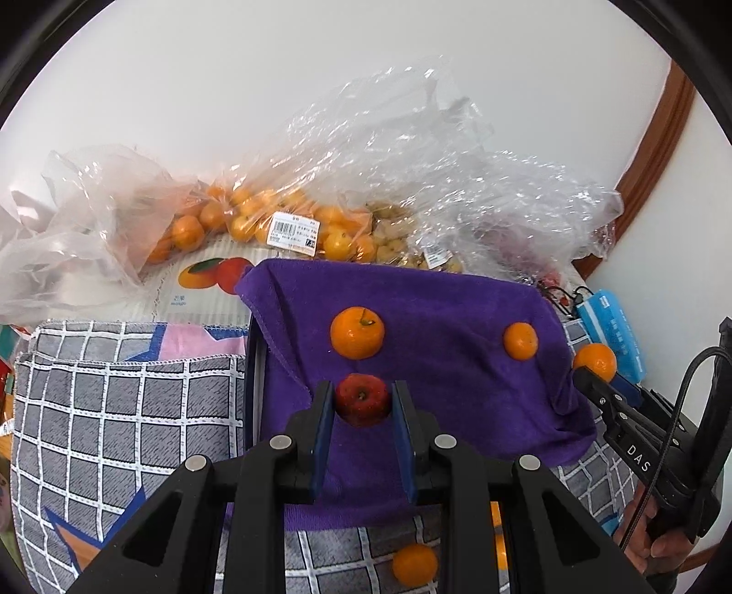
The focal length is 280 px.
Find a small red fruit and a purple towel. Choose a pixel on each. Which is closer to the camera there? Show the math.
Small red fruit: pixel (362, 401), depth ≈ 10.7 cm
Purple towel: pixel (457, 365), depth ≈ 25.2 cm
Comparison: 10.7 < 25.2
Closer to the camera: small red fruit
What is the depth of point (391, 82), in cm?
17.8
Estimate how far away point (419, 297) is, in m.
0.28
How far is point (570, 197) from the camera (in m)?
0.18
